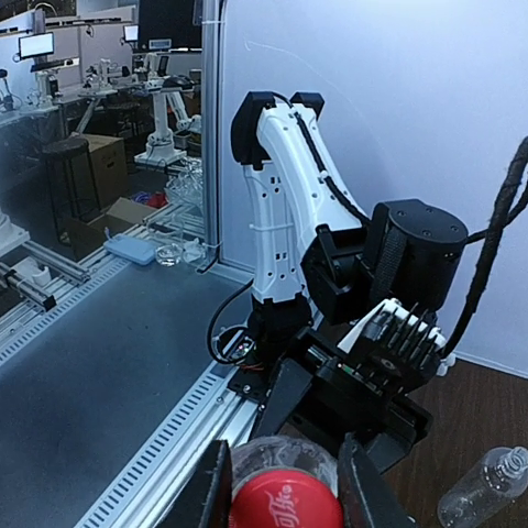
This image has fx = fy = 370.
Q: Suppose a gust pushed the red cap near 281,497 leftward in the camera's view. Would that bring it nearer to the bottle near 498,479 side to side?
[A] no
[B] yes
A: [A]
Q: If I poke the right side of the red cap near 281,497, as seen in the image, does it move closer to the bottle near 498,479?
[A] yes
[B] no
A: [B]
Q: Would the lens need a longer focus distance for the red cap near 281,497 than for the bottle near 498,479?
[A] yes
[B] no
A: [B]
